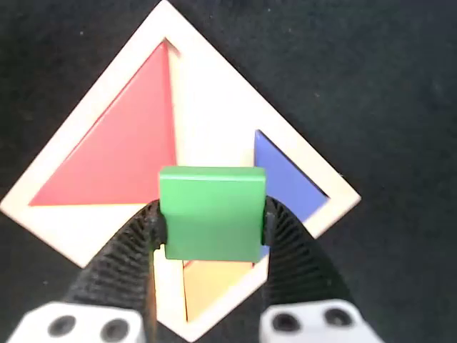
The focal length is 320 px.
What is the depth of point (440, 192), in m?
0.169
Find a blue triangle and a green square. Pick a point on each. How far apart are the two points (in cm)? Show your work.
Blue triangle: pixel (286, 175), depth ≈ 16.0 cm
Green square: pixel (212, 206), depth ≈ 12.2 cm
Gap in the image plane ≈ 3.7 cm
Depth gap = 16.0 − 12.2 = 3.8 cm
Straight-line distance = √(gap in the image plane² + depth gap²) = √(3.7² + 3.8²) = 5.3 cm
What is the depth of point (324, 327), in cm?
7.4
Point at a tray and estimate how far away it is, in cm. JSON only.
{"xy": [213, 113], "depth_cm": 15.0}
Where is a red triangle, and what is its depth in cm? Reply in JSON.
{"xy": [118, 153], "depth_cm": 15.3}
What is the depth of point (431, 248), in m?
0.180
